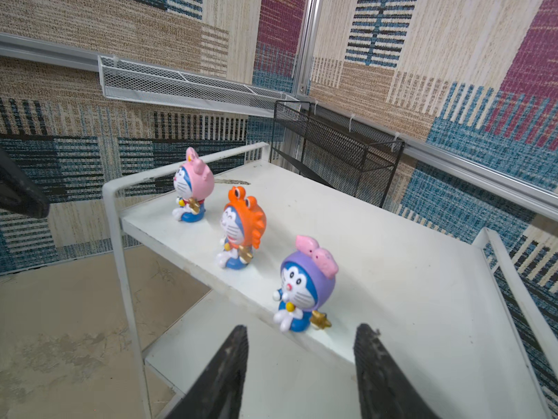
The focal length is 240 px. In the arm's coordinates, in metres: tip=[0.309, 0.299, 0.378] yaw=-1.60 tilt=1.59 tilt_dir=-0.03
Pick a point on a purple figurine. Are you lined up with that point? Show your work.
Purple figurine: at (306, 286)
Spot straight below the gripper: (285, 386)
Error right in the image ≈ 0.001 m
Error up in the image ≈ 0.022 m
Image right, in the arm's axes = (cos(yaw), sin(yaw)) = (cos(-1.60), sin(-1.60)) = (-0.029, -1.000)
Image up, in the arm's axes = (-sin(yaw), cos(yaw)) = (1.000, -0.029)
Move = error right · image right + error up · image up = 0.001 · (-0.029, -1.000) + 0.022 · (1.000, -0.029) = (0.022, -0.002) m
Target = tip + move = (0.309, 0.299) + (0.022, -0.002) = (0.331, 0.297) m
Length of the move = √(0.022² + (-0.002)²) = 0.022 m
Lined up (within 0.02 m)? 0.022 ≥ 0.02, so no
